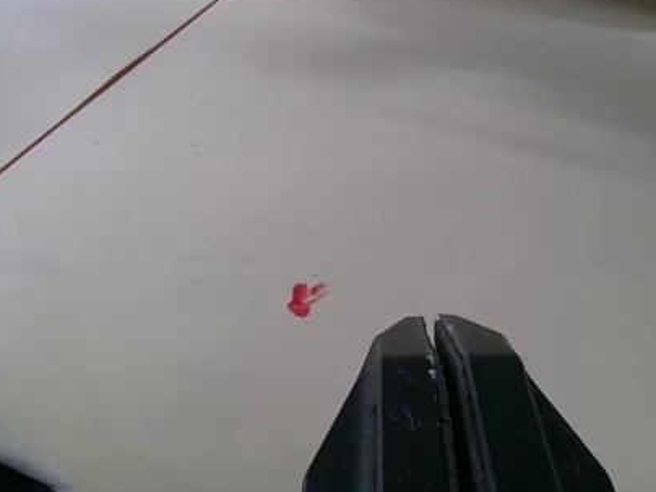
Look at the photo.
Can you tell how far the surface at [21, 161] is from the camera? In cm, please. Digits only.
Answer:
25
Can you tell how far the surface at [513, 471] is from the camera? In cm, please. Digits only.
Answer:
6
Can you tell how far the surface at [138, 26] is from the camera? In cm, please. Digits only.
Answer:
32
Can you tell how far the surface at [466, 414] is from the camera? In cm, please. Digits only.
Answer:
7
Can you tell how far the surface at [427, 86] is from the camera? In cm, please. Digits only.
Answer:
26
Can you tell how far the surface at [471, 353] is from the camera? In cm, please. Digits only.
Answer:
7
